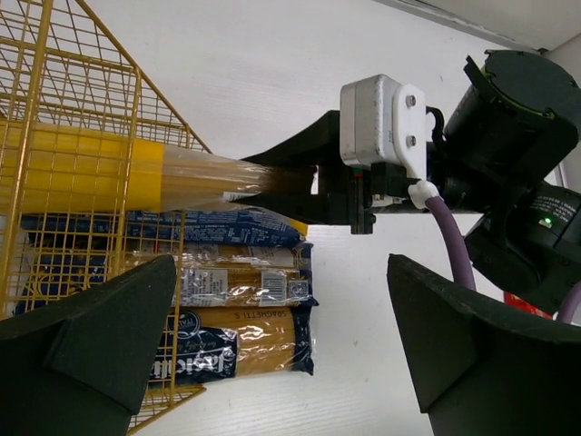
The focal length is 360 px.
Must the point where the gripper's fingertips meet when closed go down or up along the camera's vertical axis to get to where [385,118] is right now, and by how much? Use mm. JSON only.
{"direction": "up", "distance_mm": 66}

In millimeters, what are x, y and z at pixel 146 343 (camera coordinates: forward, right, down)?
(121, -50, 41)

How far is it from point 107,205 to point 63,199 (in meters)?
0.031

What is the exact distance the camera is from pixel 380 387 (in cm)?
44.0

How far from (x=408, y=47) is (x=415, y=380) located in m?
0.606

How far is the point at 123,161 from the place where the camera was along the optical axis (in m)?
0.273

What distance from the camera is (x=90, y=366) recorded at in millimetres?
89

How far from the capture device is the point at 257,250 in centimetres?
38.6

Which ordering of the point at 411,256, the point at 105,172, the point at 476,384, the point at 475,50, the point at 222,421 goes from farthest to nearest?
the point at 475,50, the point at 411,256, the point at 222,421, the point at 105,172, the point at 476,384

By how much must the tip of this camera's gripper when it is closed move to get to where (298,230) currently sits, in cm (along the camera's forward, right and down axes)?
(22.6, 1.1, -0.9)

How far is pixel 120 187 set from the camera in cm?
27.4

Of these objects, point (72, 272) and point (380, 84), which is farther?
point (72, 272)

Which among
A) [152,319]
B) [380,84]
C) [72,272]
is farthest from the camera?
[72,272]

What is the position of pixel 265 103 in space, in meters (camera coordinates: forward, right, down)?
(0.466, -0.036, -0.158)

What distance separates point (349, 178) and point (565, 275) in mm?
149

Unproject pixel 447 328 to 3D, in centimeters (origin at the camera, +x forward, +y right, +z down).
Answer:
(9.3, 4.1, 2.8)

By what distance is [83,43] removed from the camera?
0.387 metres

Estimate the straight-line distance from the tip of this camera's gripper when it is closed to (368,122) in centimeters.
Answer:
8.0

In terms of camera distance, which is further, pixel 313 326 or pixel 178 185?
pixel 313 326

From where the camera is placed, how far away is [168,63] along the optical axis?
1.401 ft

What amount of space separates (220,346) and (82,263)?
0.147m

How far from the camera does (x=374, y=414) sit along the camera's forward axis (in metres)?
0.429

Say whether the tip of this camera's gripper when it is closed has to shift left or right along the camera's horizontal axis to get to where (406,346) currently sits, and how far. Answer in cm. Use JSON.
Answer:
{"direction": "right", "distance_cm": 4.7}

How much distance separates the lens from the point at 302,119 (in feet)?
1.584

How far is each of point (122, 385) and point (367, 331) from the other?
0.385 meters

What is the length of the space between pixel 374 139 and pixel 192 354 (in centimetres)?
26.8

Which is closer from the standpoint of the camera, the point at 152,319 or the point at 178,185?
the point at 152,319
